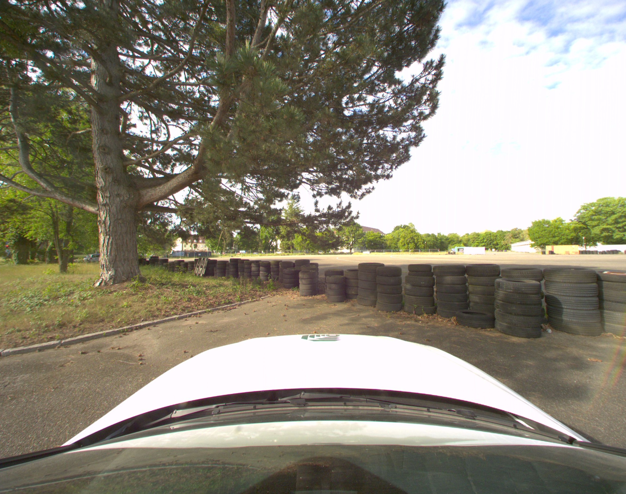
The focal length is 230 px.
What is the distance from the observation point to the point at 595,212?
72037 mm

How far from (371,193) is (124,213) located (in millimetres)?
8591

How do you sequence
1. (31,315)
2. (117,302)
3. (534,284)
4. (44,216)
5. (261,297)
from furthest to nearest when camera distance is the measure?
1. (44,216)
2. (261,297)
3. (117,302)
4. (31,315)
5. (534,284)

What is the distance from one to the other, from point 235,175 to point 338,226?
674 centimetres

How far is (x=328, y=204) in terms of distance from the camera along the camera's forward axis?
11.5 meters

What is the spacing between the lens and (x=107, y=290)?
6.64 m

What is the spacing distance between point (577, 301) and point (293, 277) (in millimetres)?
7684

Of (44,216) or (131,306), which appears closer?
(131,306)

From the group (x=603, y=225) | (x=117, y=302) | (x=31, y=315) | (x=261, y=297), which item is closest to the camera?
(x=31, y=315)

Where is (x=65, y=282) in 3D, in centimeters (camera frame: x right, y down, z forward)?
(-1146, 168, 1067)

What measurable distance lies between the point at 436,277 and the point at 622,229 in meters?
107

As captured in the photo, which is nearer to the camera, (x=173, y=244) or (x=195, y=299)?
(x=195, y=299)

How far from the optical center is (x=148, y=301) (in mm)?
5936

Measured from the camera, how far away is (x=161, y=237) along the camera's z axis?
46.8 feet

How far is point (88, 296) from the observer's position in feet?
19.9

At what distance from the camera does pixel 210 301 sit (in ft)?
21.0

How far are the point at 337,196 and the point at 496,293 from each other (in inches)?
243

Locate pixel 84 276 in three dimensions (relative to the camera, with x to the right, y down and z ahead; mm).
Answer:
(-12590, 1658, 12669)

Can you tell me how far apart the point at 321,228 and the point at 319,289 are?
3.38m

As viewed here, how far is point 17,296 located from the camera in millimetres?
7494

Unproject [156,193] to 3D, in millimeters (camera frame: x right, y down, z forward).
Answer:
(-5354, -1723, 7795)

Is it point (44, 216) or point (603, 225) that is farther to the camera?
point (603, 225)

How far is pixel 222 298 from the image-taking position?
6.74 metres
